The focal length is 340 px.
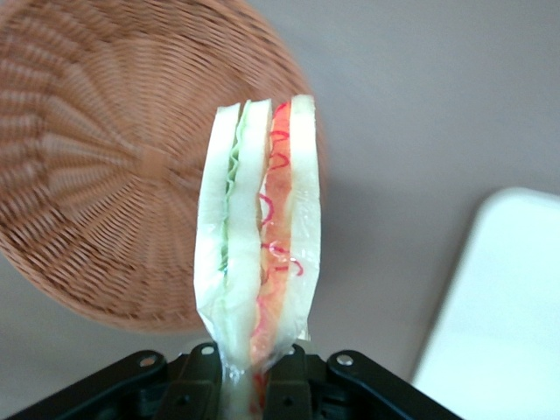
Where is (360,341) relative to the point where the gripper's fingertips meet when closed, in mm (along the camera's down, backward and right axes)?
(83, -198, 95)

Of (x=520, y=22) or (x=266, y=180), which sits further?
(x=520, y=22)

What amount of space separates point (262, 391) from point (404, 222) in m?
0.26

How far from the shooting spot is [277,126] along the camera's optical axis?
0.467 ft

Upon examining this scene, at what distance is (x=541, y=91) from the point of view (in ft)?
0.96

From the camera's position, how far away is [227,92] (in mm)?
294

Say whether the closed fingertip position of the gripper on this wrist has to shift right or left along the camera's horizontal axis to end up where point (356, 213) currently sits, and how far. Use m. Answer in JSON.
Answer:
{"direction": "right", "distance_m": 0.083}

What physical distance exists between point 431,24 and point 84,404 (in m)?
0.34

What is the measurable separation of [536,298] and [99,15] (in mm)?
478

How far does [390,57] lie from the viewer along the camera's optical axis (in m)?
0.29

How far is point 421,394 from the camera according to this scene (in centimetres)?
9.4

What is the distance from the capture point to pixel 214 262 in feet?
0.40

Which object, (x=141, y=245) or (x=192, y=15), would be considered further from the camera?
(x=141, y=245)

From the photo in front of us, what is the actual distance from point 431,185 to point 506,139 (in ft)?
0.25

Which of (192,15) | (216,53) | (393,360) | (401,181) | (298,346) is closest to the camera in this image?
(298,346)

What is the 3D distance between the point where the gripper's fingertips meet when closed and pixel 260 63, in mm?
195

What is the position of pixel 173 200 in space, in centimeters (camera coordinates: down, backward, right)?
(-1.3, -32.3, -10.4)

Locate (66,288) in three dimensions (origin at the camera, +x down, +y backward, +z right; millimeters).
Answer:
(67, -305, -195)

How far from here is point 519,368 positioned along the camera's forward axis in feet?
1.18

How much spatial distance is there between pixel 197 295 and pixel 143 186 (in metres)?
0.23

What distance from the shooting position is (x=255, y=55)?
0.26 meters

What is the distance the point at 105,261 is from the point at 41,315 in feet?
0.38

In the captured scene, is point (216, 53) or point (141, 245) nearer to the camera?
point (216, 53)

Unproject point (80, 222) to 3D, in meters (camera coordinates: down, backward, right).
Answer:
(0.008, -0.328, -0.196)

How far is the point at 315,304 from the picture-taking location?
13.88 inches

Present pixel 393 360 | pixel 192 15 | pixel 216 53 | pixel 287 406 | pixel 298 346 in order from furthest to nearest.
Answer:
pixel 393 360, pixel 216 53, pixel 192 15, pixel 298 346, pixel 287 406

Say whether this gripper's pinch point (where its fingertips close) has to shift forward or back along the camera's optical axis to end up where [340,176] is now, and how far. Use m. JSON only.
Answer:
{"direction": "forward", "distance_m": 0.154}
